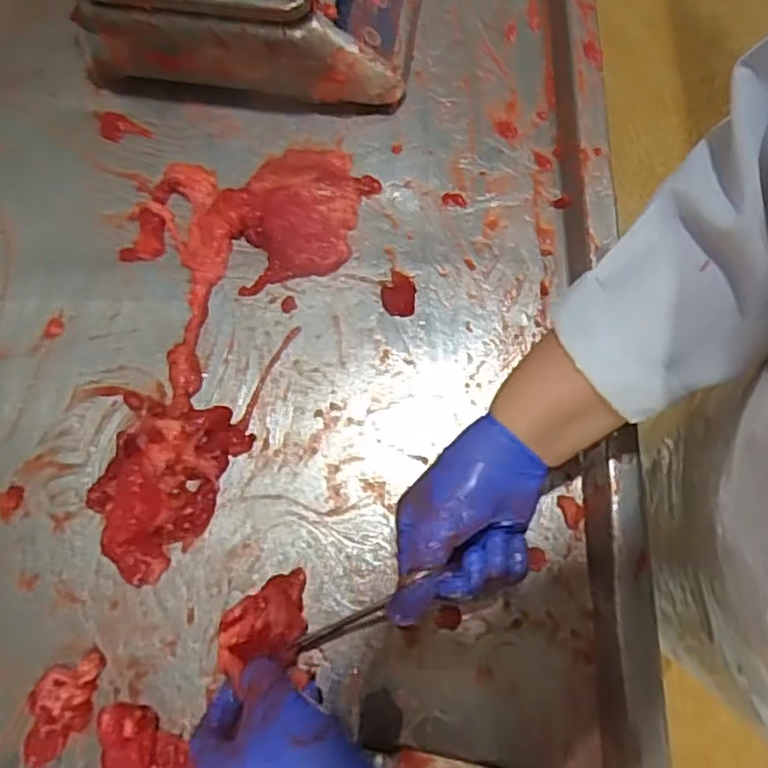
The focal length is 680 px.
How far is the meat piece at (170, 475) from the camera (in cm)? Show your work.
Edges: (173, 400), (141, 586)
Physical size ≈ 13.2 cm
Size in pixels = √((173 − 141)² + (586 − 400)²) = 189 px
Depth = focal length × physical size ÷ size in pixels = 680 × 13.2 ÷ 189 = 47.5 cm
